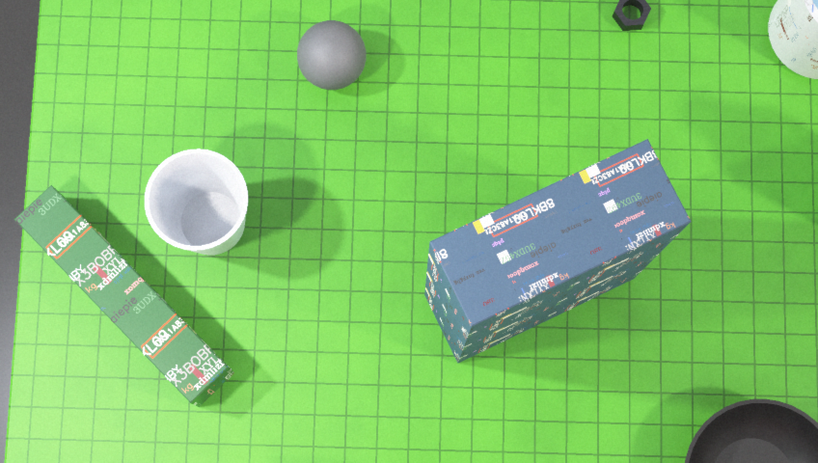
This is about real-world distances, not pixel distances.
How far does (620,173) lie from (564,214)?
1.74 inches

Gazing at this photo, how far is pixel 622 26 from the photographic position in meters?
1.168

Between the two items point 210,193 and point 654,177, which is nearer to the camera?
point 654,177

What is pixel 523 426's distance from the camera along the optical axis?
1.116m

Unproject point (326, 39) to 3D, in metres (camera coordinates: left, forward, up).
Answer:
(0.063, 1.117, 0.146)

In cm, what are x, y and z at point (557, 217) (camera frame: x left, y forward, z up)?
(-9.2, 91.1, 0.9)

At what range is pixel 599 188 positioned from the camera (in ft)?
2.999

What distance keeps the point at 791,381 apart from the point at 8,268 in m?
1.265

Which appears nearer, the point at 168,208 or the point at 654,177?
the point at 654,177

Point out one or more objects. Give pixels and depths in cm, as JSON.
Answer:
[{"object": "nut", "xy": [628, 22], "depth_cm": 116.2}]

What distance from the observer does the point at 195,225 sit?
44.90 inches

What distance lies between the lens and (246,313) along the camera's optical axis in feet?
3.714

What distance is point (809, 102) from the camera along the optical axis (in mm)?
1165

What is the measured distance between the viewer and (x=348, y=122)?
116.0 centimetres

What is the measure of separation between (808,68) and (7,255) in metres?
1.276

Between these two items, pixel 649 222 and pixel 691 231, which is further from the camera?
pixel 691 231

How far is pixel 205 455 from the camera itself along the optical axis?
1.112m

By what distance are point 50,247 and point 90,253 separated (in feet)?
0.098
